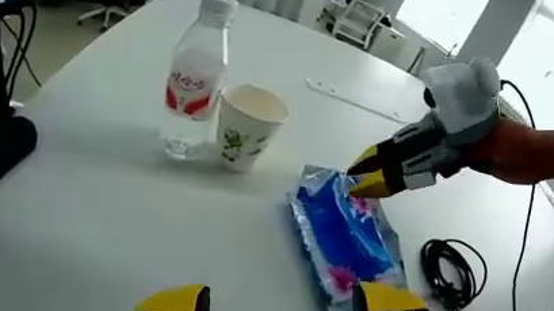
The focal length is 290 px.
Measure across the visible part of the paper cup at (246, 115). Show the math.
True span ≈ 8.9 cm
Edge pixels: (220, 153), (265, 89)
Span in pixels = sqrt((265 - 220)^2 + (153 - 89)^2) = 78 px
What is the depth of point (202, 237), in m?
0.246
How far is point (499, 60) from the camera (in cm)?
228.3
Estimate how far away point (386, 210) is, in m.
0.384
